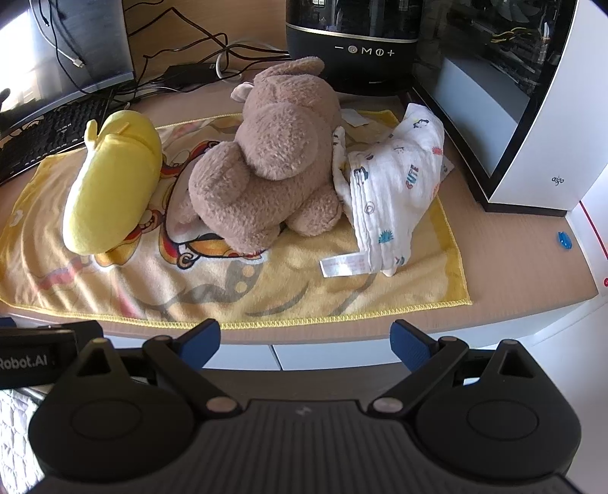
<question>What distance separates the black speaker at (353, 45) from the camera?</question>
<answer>0.284 meters</answer>
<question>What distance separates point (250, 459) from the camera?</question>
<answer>0.040 meters</answer>
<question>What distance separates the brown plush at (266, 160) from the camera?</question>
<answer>0.195 meters</answer>
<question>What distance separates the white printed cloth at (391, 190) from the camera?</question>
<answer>0.220 meters</answer>
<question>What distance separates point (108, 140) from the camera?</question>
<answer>0.228 meters</answer>
